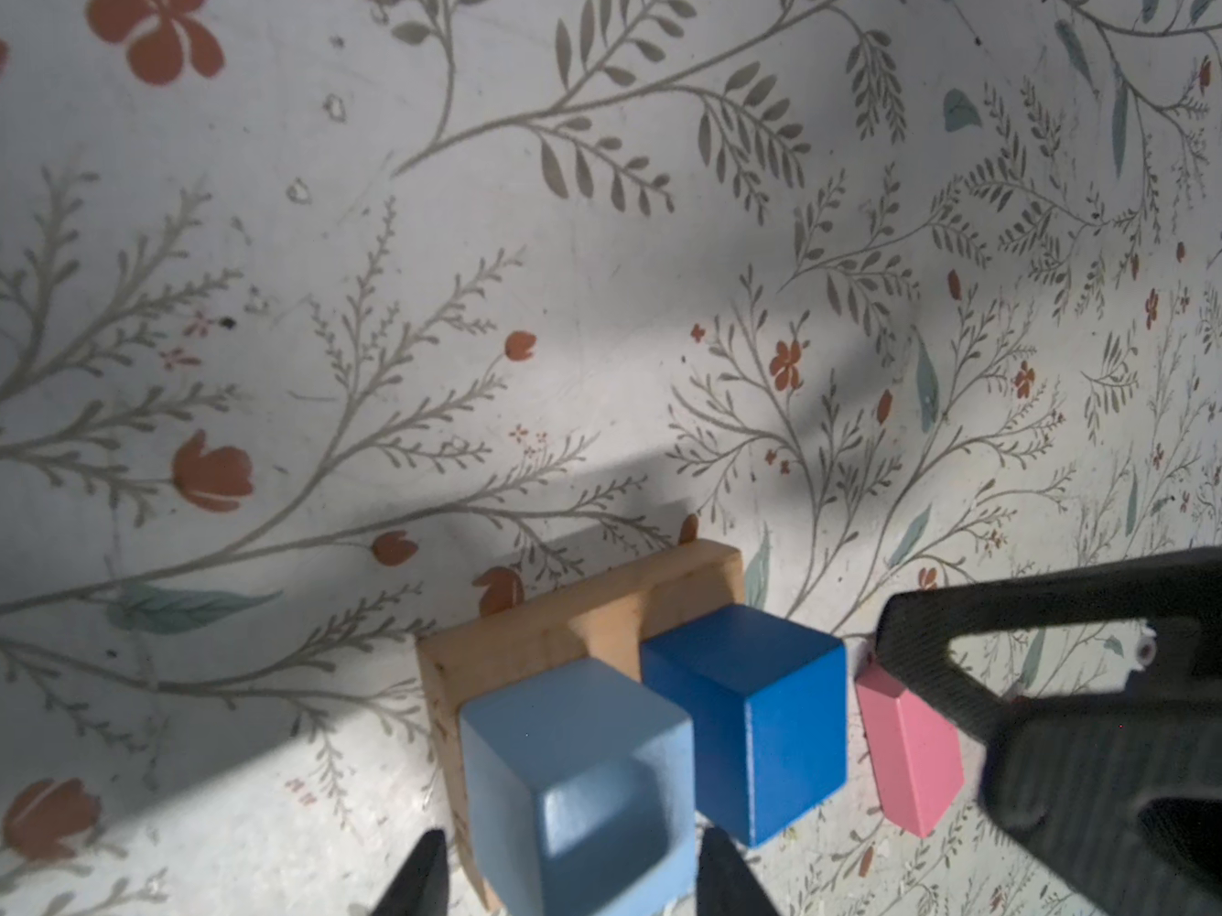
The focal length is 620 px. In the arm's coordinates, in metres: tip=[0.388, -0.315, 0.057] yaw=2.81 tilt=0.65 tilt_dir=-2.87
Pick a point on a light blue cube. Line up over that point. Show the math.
Light blue cube: pixel (573, 744)
Where the gripper would land: (566, 871)
Error right in the picture ≈ 0.004 m
Error up in the picture ≈ 0.017 m
Picture right, in the arm's axes = (cos(yaw), sin(yaw)) = (cos(2.81), sin(2.81)) = (-0.946, 0.326)
Picture up, in the arm's axes = (-sin(yaw), cos(yaw)) = (-0.326, -0.946)
Move = error right × picture right + error up × picture up = 0.004 × (-0.946, 0.326) + 0.017 × (-0.326, -0.946) = (-0.009, -0.015) m
Goal = tip + move = (0.388, -0.315) + (-0.009, -0.015) = (0.379, -0.330) m
Distance to move = √((-0.009)² + (-0.015)²) = 0.017 m
Lined up before moving (within 0.02 m)? 0.017 < 0.02, so yes
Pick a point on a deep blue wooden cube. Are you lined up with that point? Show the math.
Deep blue wooden cube: pixel (744, 667)
Where the gripper would land: (566, 871)
Error right in the picture ≈ 0.042 m
Error up in the picture ≈ 0.021 m
Picture right, in the arm's axes = (cos(yaw), sin(yaw)) = (cos(2.81), sin(2.81)) = (-0.946, 0.326)
Picture up, in the arm's axes = (-sin(yaw), cos(yaw)) = (-0.326, -0.946)
Move = error right × picture right + error up × picture up = 0.042 × (-0.946, 0.326) + 0.021 × (-0.326, -0.946) = (-0.047, -0.006) m
Goal = tip + move = (0.388, -0.315) + (-0.047, -0.006) = (0.341, -0.321) m
Distance to move = √((-0.047)² + (-0.006)²) = 0.047 m
Lined up (within 0.02 m)? 0.047 ≥ 0.02, so no
